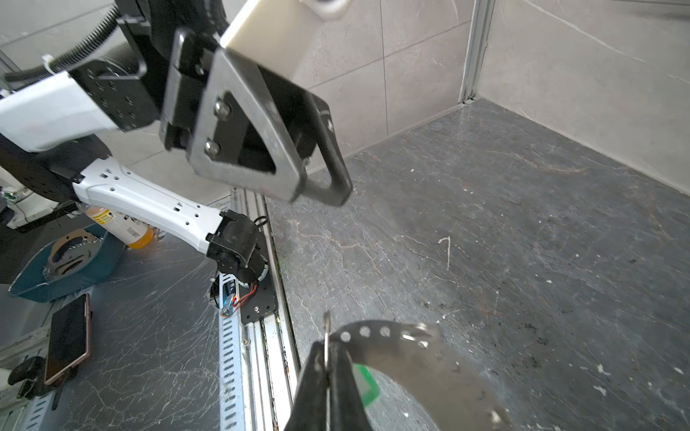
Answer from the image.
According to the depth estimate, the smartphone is 0.490 m from the camera.
